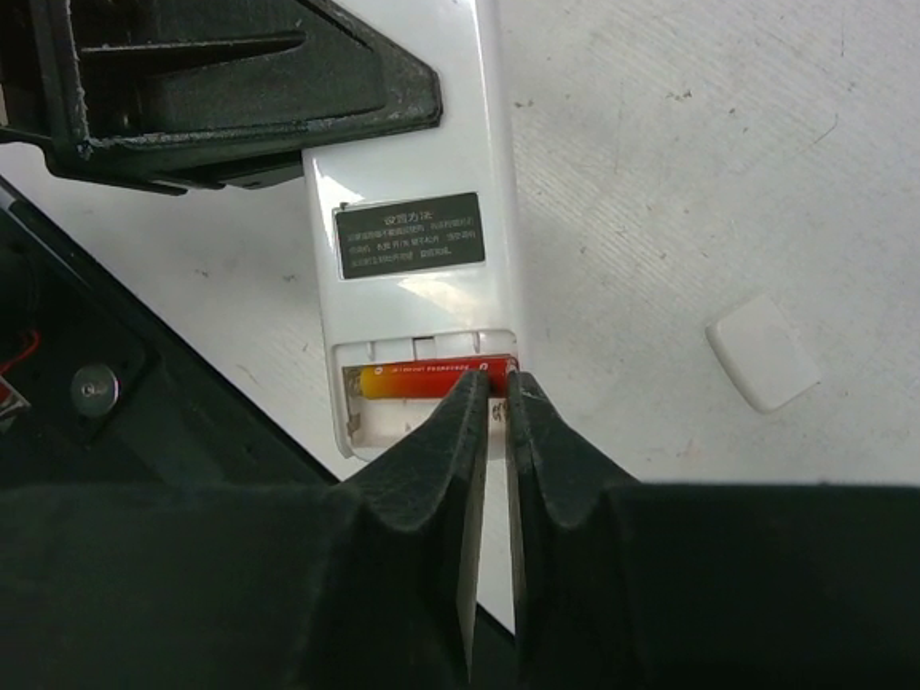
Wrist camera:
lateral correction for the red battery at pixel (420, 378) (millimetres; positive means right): -19
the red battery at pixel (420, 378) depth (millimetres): 156
